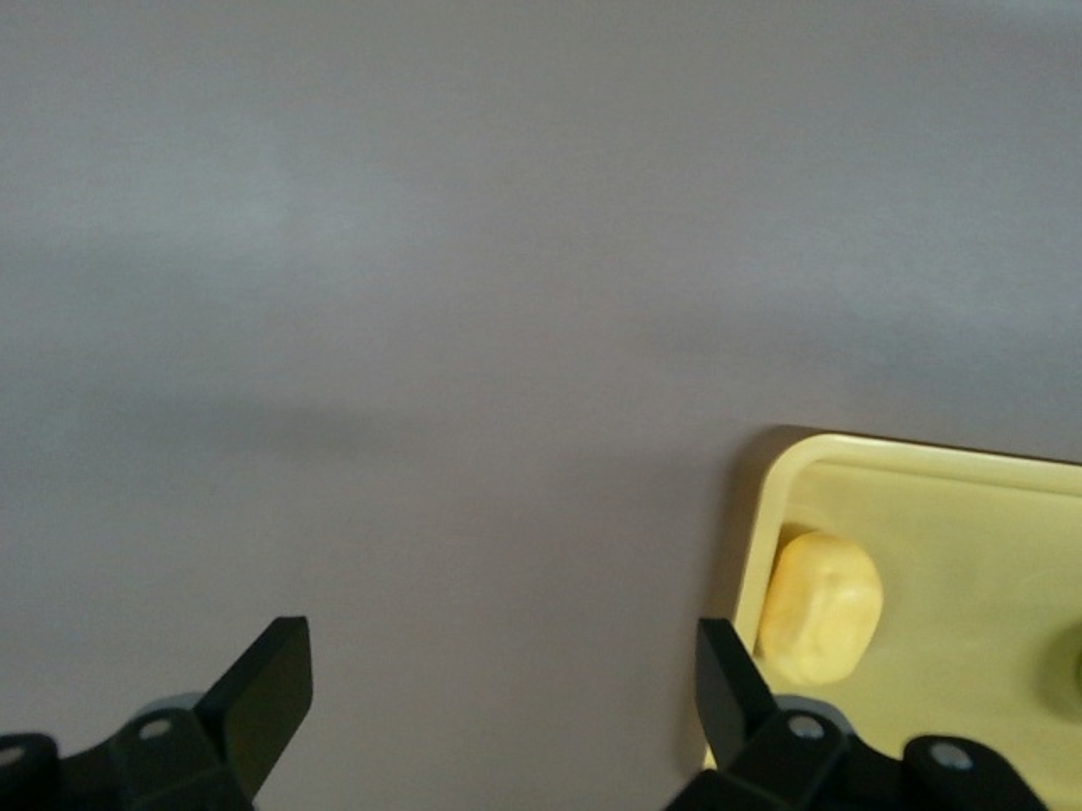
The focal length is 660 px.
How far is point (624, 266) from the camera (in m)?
0.382
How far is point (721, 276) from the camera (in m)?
0.381
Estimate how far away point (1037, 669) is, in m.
0.423
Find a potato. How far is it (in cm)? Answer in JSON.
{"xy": [819, 605], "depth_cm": 38.0}
